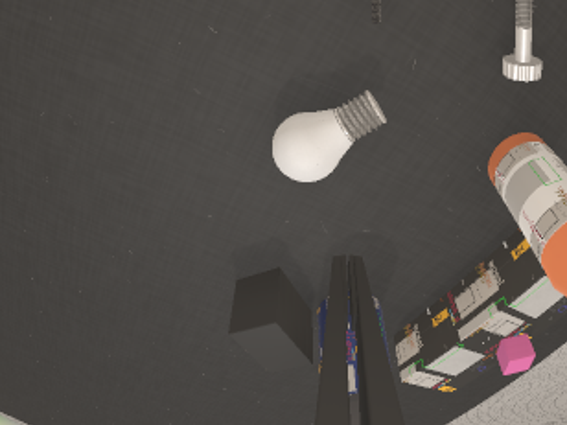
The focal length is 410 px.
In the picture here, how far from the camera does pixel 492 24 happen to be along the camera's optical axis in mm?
234

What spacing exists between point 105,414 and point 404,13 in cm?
78.7

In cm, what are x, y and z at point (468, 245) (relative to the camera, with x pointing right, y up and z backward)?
(17.4, -3.3, -36.0)

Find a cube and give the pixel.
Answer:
(516, 354)

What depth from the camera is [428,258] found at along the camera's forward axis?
0.371m

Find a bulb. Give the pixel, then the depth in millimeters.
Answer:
[323,137], 254 millimeters

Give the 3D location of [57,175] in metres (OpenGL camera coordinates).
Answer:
(-0.204, 0.030, -0.332)

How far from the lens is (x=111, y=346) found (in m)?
0.499

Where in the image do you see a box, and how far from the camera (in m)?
(479,319), 0.344 m

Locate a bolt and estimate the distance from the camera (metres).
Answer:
(521, 61), 0.230 metres

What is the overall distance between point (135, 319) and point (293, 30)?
366mm

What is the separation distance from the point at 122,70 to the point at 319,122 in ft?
0.489

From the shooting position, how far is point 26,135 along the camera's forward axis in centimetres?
30.7

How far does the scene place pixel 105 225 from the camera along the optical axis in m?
0.364

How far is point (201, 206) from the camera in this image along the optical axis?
0.344 m

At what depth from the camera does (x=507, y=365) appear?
33.8 cm

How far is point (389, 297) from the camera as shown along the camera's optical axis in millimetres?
407
